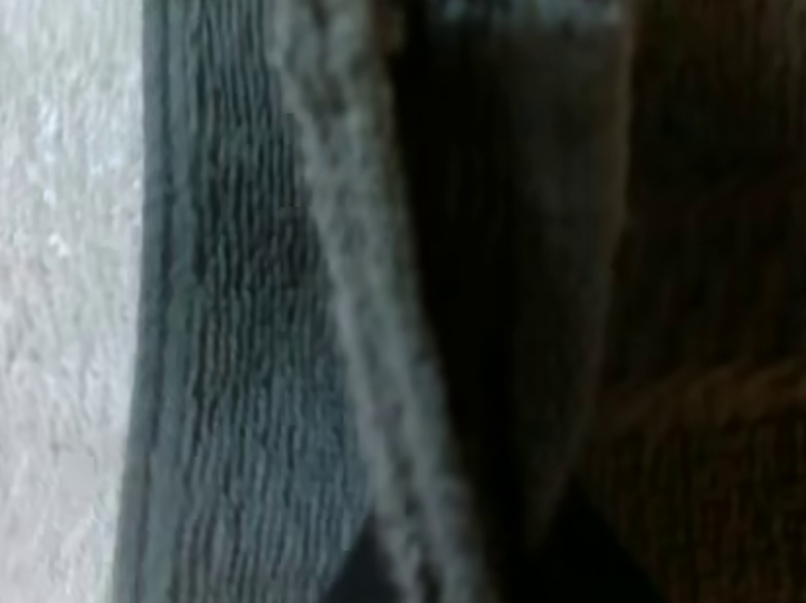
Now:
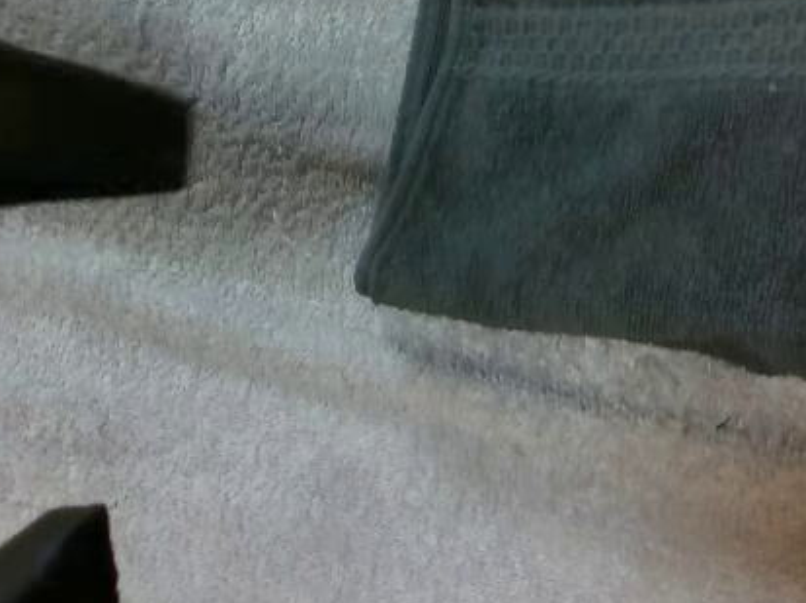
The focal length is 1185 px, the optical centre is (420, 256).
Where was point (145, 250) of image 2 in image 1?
out of view
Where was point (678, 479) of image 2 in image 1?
out of view
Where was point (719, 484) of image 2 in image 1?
out of view
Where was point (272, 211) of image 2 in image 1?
out of view
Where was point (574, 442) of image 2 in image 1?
out of view
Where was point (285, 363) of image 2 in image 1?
out of view
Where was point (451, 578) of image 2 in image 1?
out of view
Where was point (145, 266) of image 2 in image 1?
out of view
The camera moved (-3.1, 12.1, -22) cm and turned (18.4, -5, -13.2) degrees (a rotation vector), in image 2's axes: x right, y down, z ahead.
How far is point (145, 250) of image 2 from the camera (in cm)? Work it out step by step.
In image 1: out of view, so can't triangulate
Estimated depth ≈ 36.2 cm
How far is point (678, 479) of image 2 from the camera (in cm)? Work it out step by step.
In image 1: out of view, so can't triangulate
Estimated depth ≈ 30.8 cm
